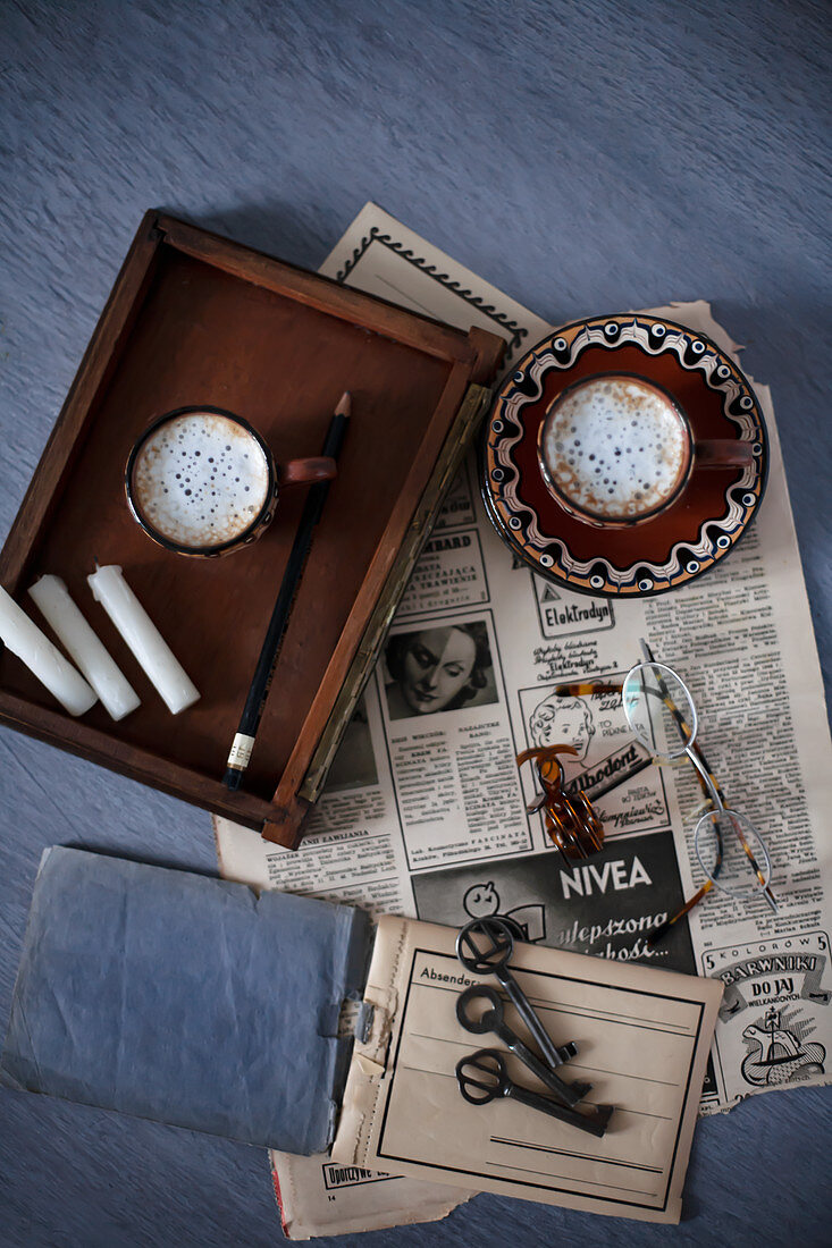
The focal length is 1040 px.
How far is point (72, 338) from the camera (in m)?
0.500
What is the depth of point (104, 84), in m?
0.496
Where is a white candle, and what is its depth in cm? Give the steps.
Location: (84, 647)
Endpoints: (40, 578), (128, 713)
Span in pixels = √((128 − 40)² + (713 − 578)²) = 161 px
Actual span ≈ 6.9 cm
Depth = focal length × actual span ÷ span in pixels = 1040 × 6.9 ÷ 161 = 44.6 cm
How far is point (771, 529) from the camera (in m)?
0.501
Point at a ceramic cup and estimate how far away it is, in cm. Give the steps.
Location: (622, 450)
Endpoints: (537, 446), (753, 456)
Span in pixels = √((753 − 537)² + (456 − 446)²) = 216 px
Actual span ≈ 9.0 cm
Depth = focal length × actual span ÷ span in pixels = 1040 × 9.0 ÷ 216 = 43.3 cm
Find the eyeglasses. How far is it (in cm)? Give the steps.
Location: (670, 744)
Endpoints: (643, 641), (772, 909)
Span in pixels = √((772 − 643)² + (909 − 641)²) = 297 px
Actual span ≈ 14.2 cm
Depth = focal length × actual span ÷ span in pixels = 1040 × 14.2 ÷ 297 = 49.7 cm
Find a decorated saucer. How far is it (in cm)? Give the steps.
Location: (690, 507)
Endpoints: (530, 564), (722, 352)
Span in pixels = √((722 − 530)² + (564 − 352)²) = 286 px
Actual span ≈ 12.5 cm
Depth = focal length × actual span ÷ span in pixels = 1040 × 12.5 ÷ 286 = 45.5 cm
